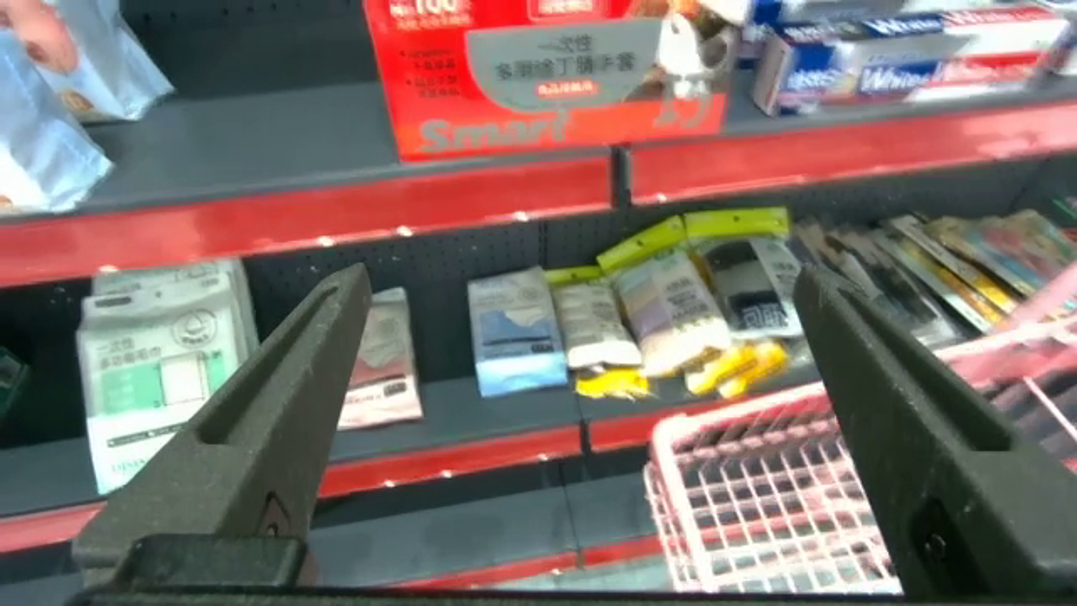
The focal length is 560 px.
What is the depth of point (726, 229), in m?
0.82
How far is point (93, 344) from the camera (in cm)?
67.5
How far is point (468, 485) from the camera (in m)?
1.05
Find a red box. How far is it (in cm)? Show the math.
Location: (517, 74)
Opposite edges: (382, 79), (729, 79)
Size in pixels = 729 − 382 = 347 px
Physical size ≈ 22.5 cm
Distance = focal length × physical size ÷ size in pixels = 560 × 22.5 ÷ 347 = 36.3 cm
